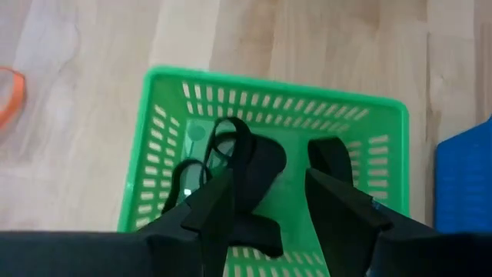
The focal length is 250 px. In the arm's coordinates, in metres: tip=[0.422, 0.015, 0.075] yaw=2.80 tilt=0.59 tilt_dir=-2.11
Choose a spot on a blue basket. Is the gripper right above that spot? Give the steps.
Blue basket: at (463, 152)
Spot straight below the gripper: (255, 188)
Error right in the image ~ 0.146 m
Error up in the image ~ 0.024 m
Image right, in the arm's axes = (cos(yaw), sin(yaw)) = (cos(2.80), sin(2.80)) = (-0.942, 0.335)
Image up, in the arm's axes = (-sin(yaw), cos(yaw)) = (-0.335, -0.942)
Move = error right * image right + error up * image up = 0.146 * (-0.942, 0.335) + 0.024 * (-0.335, -0.942) = (-0.146, 0.026) m
Target = tip + move = (0.422, 0.015) + (-0.146, 0.026) = (0.276, 0.041) m
Distance to move = sqrt((-0.146)**2 + 0.026**2) = 0.148 m
Lined up (within 0.02 m)? 0.148 >= 0.02, so no
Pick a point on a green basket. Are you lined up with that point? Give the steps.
Green basket: at (294, 114)
Spot straight below the gripper: (255, 188)
Error right in the image ~ 0.026 m
Error up in the image ~ 0.049 m
Image right, in the arm's axes = (cos(yaw), sin(yaw)) = (cos(2.80), sin(2.80)) = (-0.942, 0.335)
Image up, in the arm's axes = (-sin(yaw), cos(yaw)) = (-0.335, -0.942)
Move = error right * image right + error up * image up = 0.026 * (-0.942, 0.335) + 0.049 * (-0.335, -0.942) = (-0.041, -0.037) m
Target = tip + move = (0.422, 0.015) + (-0.041, -0.037) = (0.381, -0.022) m
Distance to move = sqrt((-0.041)**2 + (-0.037)**2) = 0.055 m
Lined up (within 0.02 m)? 0.055 >= 0.02, so no
